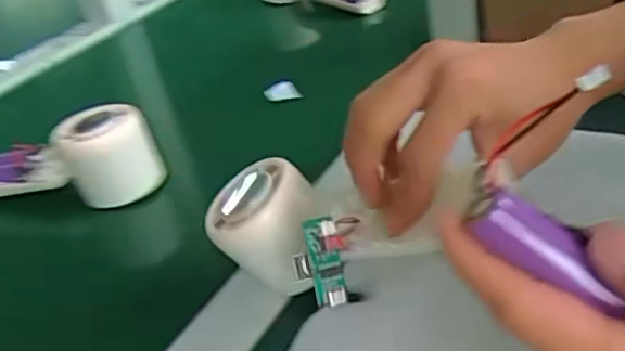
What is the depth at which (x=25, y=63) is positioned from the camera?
2.451ft

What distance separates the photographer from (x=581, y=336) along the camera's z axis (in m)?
0.172

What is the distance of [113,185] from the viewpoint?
1.556 feet

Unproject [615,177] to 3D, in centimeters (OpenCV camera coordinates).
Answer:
(18.1, 0.1, 37.5)

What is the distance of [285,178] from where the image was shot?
1.140 ft

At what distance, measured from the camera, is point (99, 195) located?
18.68 inches

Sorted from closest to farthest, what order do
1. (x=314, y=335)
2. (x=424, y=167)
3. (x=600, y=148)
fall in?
(x=424, y=167)
(x=314, y=335)
(x=600, y=148)

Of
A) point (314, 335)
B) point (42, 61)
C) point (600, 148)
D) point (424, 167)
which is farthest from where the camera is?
point (42, 61)

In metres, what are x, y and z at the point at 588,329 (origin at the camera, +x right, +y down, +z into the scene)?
(0.075, 0.042, 0.172)

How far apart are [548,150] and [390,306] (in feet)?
0.362

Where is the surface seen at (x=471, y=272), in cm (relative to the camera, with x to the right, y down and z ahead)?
(4.7, 2.9, 19.2)

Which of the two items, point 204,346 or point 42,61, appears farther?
point 42,61

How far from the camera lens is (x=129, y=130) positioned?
47.1 cm

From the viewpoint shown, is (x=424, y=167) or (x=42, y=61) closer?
(x=424, y=167)

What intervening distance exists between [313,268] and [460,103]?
9.9 centimetres

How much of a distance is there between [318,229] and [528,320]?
0.134 m

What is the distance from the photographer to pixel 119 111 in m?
0.481

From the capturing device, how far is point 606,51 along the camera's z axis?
0.311 meters

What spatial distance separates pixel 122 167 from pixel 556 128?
29.7 centimetres

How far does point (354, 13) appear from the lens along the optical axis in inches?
27.95

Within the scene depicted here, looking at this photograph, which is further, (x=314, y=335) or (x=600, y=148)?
(x=600, y=148)

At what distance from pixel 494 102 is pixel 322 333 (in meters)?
0.140

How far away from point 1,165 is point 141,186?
0.105m
